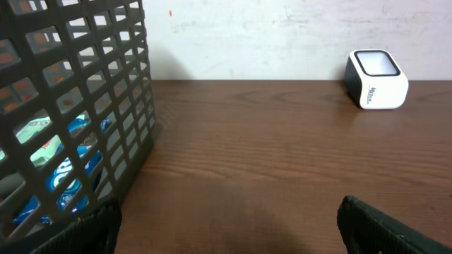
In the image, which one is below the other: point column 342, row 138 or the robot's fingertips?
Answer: the robot's fingertips
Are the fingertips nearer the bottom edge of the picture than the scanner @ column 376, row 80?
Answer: yes
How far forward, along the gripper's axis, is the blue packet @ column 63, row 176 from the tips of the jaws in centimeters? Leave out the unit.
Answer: 7.8
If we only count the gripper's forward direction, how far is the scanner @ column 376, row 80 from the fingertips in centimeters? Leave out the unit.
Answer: 35.1
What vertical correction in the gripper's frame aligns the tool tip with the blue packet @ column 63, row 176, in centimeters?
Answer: down 4.6
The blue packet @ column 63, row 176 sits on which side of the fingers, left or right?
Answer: left
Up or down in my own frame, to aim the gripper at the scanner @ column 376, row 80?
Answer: down
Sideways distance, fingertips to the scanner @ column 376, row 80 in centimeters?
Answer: right 27.8
